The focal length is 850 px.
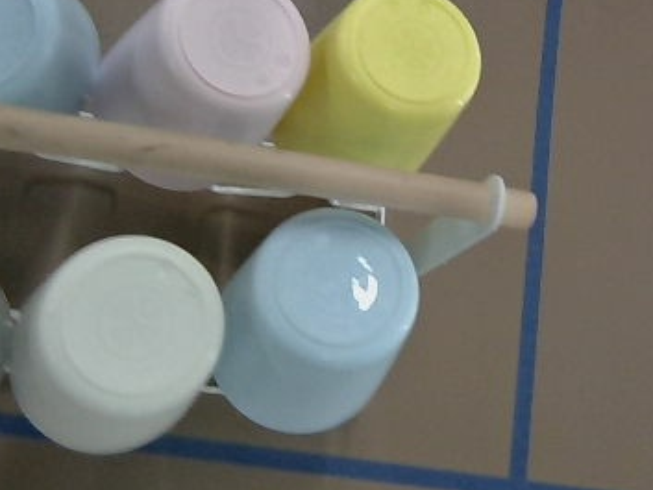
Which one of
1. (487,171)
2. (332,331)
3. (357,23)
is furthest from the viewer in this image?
(487,171)

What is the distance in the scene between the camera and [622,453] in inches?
18.16

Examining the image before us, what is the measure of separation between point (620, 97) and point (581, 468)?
0.713 ft

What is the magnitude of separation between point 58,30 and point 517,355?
0.29 meters

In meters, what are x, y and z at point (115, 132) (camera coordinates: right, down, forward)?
(-0.065, -0.035, 0.263)

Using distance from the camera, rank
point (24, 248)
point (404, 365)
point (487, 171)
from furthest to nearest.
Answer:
1. point (487, 171)
2. point (404, 365)
3. point (24, 248)

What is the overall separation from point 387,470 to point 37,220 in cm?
21.2

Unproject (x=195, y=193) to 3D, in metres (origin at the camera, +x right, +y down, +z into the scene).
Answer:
(-0.067, -0.027, 0.438)

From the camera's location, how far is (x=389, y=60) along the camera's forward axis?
1.000 feet

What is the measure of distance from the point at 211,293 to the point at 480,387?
22.1 centimetres

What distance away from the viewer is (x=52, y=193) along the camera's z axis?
421 millimetres

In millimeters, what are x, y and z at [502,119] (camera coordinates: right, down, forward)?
(101, -73, 488)

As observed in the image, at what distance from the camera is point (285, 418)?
0.33 metres

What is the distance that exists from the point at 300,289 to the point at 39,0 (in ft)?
0.42

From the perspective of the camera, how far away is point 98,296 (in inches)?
10.27

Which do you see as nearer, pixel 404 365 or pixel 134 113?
pixel 134 113

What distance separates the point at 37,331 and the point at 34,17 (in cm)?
10.4

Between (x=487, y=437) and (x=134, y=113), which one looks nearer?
(x=134, y=113)

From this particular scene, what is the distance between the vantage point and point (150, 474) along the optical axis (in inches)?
16.16

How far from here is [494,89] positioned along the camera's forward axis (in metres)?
0.49

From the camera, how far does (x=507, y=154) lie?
484mm

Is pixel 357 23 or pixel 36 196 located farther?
pixel 36 196

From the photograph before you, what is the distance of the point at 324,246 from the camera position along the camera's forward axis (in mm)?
285
